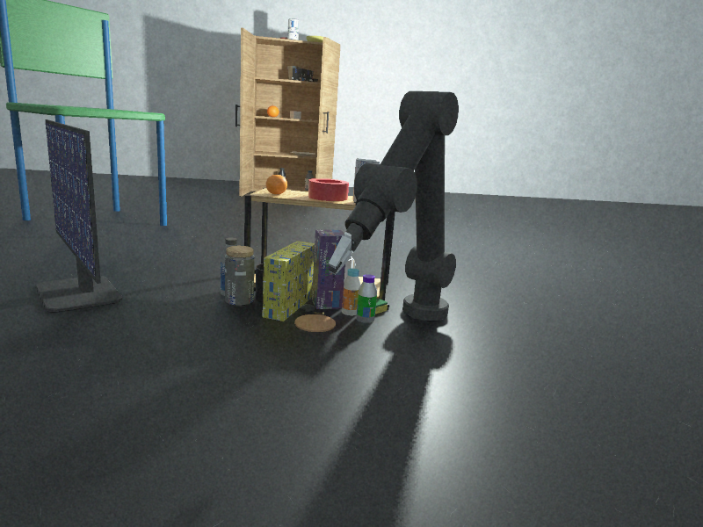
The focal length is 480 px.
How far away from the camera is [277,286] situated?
1.173 m

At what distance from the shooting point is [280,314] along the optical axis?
118.9 cm

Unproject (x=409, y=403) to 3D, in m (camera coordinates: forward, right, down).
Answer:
(0.881, 0.105, 0.255)

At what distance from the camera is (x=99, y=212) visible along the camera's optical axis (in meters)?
2.220

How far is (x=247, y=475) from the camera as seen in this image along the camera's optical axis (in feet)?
2.216

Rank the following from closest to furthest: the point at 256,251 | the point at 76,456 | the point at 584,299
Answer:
1. the point at 76,456
2. the point at 584,299
3. the point at 256,251

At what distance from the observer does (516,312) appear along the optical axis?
4.512 ft

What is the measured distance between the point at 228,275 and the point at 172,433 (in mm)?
547

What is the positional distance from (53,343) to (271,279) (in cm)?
47.4

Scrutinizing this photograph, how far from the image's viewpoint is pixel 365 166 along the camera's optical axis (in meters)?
1.033

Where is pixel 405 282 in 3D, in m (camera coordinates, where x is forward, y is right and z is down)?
(1.564, 0.174, 0.061)

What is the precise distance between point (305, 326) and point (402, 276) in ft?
1.801

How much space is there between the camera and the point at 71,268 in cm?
145.8

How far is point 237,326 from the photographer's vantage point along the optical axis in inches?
45.16

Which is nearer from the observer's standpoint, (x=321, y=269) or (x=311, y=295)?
(x=321, y=269)

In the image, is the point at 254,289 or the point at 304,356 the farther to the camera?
the point at 254,289

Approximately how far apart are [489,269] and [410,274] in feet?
2.047
